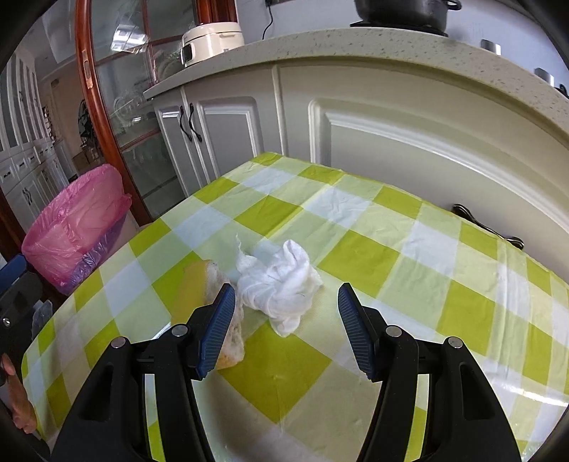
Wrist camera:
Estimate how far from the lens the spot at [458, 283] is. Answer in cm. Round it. approx. 15 cm
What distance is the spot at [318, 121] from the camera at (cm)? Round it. approx. 31 cm
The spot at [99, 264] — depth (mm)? approx. 227 mm
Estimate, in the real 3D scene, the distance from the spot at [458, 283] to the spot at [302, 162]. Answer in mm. approx. 265 mm
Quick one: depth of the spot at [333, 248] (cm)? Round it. approx. 19 cm
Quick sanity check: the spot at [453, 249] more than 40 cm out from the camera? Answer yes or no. no
